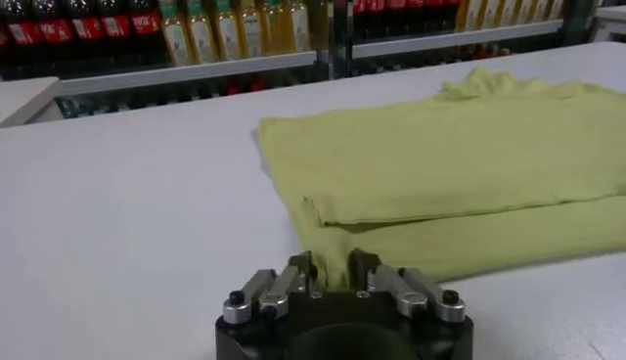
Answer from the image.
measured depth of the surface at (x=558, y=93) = 473 mm
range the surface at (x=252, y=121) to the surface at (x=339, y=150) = 146 mm
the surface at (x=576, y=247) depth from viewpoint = 249 mm
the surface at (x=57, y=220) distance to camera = 290 mm
